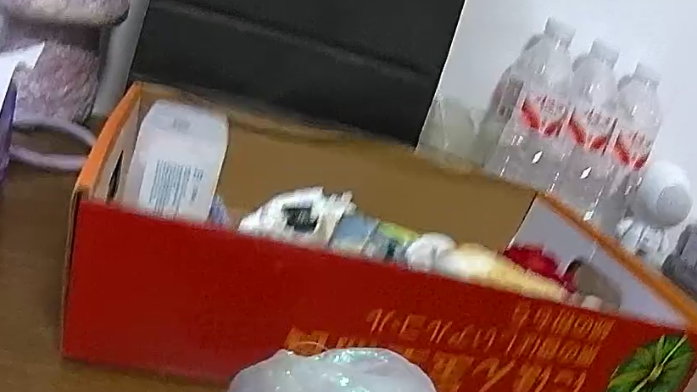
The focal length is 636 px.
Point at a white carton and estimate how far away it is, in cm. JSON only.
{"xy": [176, 165], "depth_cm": 26.5}
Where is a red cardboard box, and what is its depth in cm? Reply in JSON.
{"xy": [336, 318], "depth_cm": 24.5}
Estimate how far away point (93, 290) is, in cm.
22.2
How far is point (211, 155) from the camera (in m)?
0.273
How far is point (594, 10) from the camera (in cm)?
61.5
